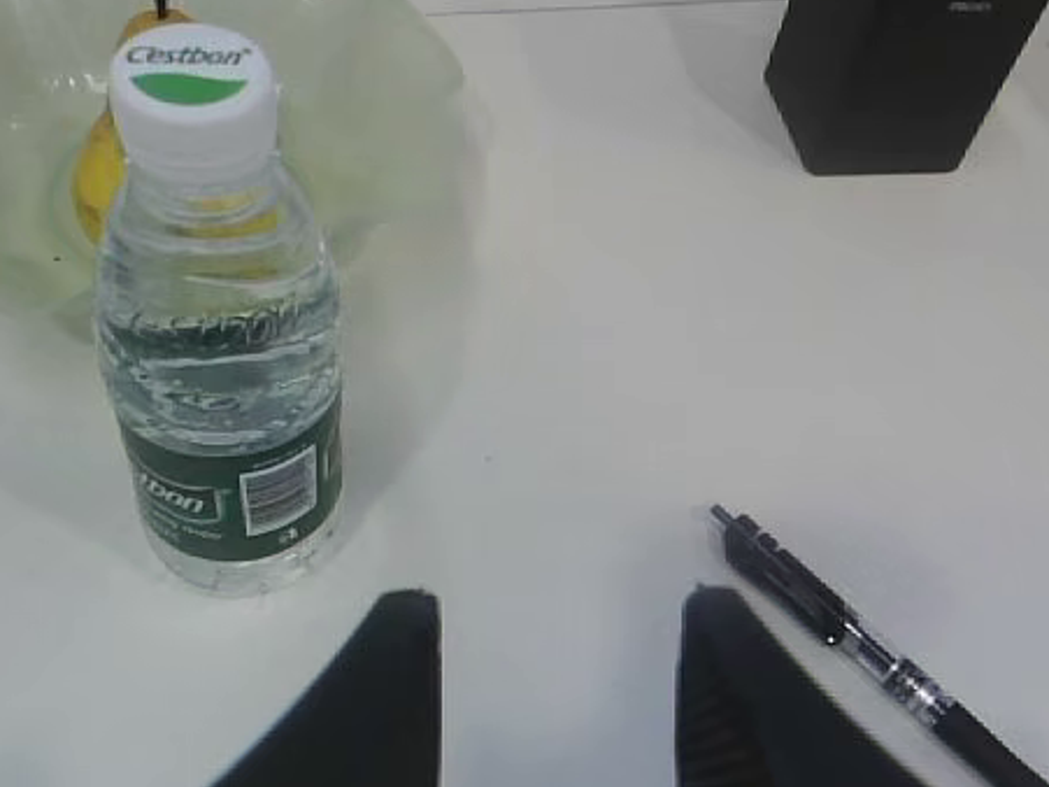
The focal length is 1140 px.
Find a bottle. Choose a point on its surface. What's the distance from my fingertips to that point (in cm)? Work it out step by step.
Where the fingertips would meet: pixel (561, 673), depth ≈ 12.0 cm
Bottle: pixel (219, 294), depth ≈ 25.3 cm
Forward = object depth - fingertip depth = 25.3 - 12.0 = 13.3 cm
Right of the fingertips ≈ -7.3 cm
Down from the fingertips ≈ -4.9 cm
Distance = √(forward² + right² + down²) = √(13.3² + (-7.3)² + (-4.9)²) = 15.9 cm
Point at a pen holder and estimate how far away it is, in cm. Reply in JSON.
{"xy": [891, 61], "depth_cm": 46.0}
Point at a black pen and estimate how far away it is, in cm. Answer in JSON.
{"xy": [752, 550], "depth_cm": 37.3}
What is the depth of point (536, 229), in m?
0.466
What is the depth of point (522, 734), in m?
0.334
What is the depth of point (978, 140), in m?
0.540
